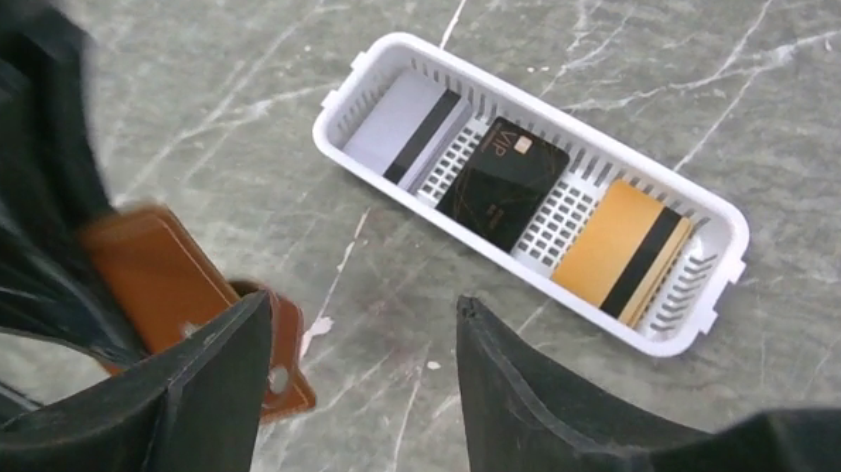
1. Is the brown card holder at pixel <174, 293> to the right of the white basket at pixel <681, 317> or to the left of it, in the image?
Left
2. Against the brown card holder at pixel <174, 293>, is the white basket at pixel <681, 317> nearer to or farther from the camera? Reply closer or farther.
Farther
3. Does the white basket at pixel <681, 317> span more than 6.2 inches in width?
Nope
